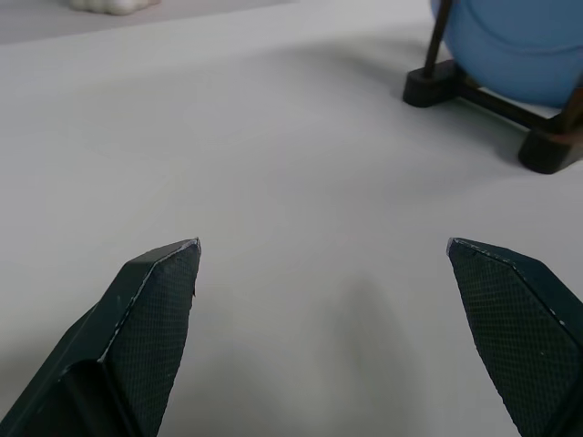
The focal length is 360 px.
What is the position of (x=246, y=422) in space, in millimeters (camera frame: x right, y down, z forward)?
(-11, 53, 94)

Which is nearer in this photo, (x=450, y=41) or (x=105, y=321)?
(x=105, y=321)

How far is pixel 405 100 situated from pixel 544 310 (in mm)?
224

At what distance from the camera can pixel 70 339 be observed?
0.198 feet

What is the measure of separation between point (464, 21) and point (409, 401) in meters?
0.22

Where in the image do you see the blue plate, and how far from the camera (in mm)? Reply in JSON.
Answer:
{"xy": [518, 45], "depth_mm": 198}

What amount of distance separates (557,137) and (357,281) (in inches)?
5.79

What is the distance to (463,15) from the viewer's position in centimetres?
21.8

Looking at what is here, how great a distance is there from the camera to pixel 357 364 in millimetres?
112

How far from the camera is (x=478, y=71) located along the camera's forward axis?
0.23 m

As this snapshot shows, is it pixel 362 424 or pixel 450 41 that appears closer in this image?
pixel 362 424

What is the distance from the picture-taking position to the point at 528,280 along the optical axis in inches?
2.72

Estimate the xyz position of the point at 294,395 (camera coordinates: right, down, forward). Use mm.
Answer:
(1, 50, 103)

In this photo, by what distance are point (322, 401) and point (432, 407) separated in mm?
30

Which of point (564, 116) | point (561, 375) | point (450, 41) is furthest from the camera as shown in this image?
point (450, 41)

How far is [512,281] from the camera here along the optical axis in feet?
0.24

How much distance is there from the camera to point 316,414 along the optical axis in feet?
0.33

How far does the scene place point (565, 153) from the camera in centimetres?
19.0
